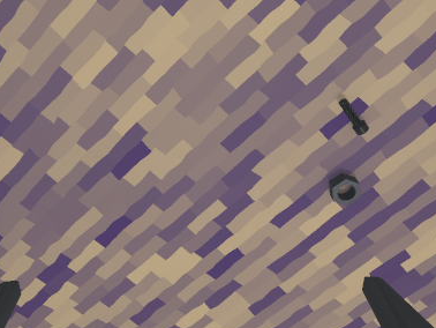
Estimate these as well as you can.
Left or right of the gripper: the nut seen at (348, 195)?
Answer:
Right
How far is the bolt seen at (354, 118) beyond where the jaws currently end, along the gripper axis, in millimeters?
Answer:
Roughly 136 millimeters
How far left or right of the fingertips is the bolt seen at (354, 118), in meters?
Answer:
Right: 0.091 meters
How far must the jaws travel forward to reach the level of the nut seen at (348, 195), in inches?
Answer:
Roughly 5.5 inches
